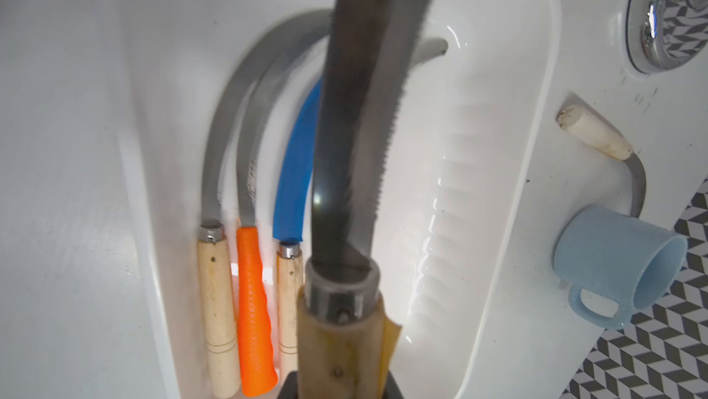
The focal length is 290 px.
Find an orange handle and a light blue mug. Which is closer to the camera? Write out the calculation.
Orange handle: pixel (253, 317), depth ≈ 24.1 cm
Light blue mug: pixel (615, 263), depth ≈ 32.6 cm
Compare the depths: 24.1 < 32.6
Answer: orange handle
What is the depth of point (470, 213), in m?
0.256
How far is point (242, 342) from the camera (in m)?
0.244
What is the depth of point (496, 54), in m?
0.210
